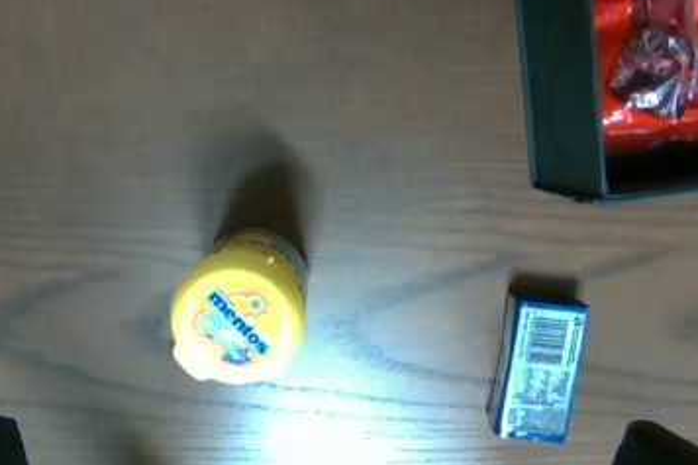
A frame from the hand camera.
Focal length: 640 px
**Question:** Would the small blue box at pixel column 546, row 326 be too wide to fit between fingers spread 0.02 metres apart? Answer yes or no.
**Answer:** yes

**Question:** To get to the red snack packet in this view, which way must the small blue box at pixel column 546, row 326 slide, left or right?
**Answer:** right

